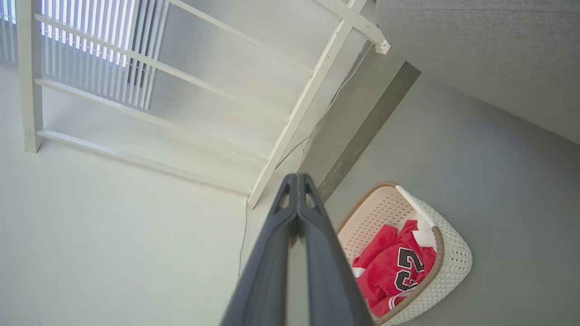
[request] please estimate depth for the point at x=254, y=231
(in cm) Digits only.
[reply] 103.8
